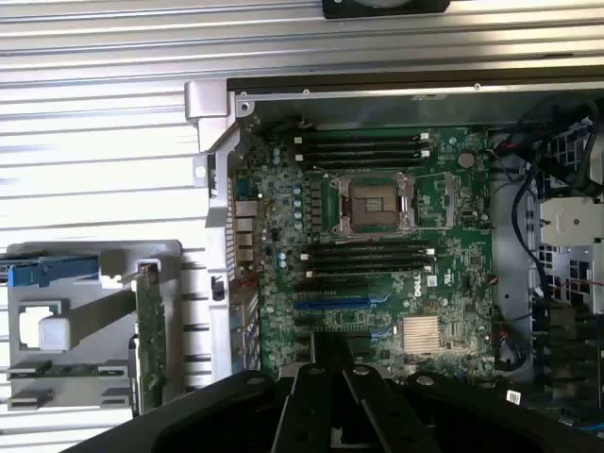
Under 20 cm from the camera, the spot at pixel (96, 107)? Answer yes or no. no
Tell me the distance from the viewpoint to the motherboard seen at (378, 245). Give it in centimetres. Looks like 44.3 cm.
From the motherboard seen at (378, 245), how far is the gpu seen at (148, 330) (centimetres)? Around 27.8 cm, point to point.
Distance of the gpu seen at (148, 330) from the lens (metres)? Roughly 0.404 m from the viewpoint.
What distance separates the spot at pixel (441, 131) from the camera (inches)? It's about 17.4 in away.
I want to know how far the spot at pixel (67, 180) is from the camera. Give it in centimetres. It's roughly 46.6 cm from the lens.
